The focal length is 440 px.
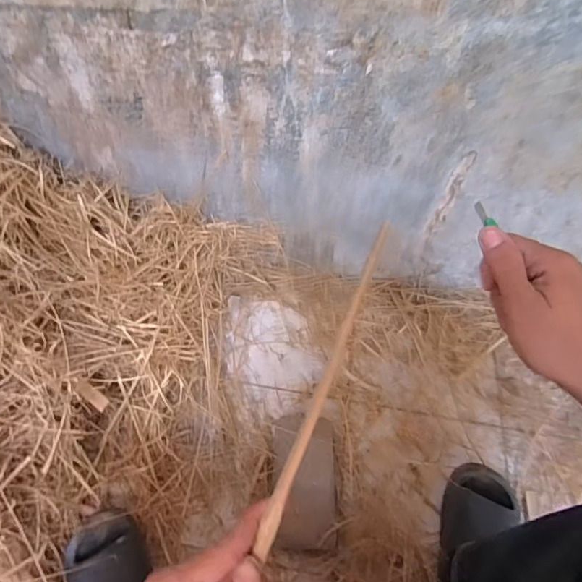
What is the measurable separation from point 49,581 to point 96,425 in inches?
9.53

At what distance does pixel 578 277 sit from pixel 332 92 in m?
0.482

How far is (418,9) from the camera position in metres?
0.560

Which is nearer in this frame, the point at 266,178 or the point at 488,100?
the point at 488,100

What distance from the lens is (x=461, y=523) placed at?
750mm

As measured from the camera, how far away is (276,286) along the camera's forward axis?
1.058 metres

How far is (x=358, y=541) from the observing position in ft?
2.455

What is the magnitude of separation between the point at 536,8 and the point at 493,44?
0.058 meters

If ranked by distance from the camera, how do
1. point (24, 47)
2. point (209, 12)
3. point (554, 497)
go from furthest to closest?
1. point (554, 497)
2. point (24, 47)
3. point (209, 12)

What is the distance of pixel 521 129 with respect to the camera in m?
0.688

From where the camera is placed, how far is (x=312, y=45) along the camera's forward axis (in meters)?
0.617

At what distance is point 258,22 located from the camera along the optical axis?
23.54 inches

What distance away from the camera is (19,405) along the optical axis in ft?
2.153

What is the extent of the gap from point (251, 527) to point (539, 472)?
767 mm

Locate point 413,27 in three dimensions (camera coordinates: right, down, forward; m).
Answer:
(0.164, -0.352, 0.579)

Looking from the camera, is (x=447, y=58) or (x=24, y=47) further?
(x=24, y=47)

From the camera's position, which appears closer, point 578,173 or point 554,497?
point 578,173

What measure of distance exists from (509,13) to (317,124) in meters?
0.300

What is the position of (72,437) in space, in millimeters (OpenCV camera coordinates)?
(-359, 239, 717)

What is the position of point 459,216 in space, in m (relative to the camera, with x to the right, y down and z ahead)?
(0.324, -0.145, 0.859)

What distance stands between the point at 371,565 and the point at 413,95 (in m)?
0.742

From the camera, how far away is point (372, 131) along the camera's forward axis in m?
0.723

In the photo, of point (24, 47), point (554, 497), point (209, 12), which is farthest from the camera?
point (554, 497)
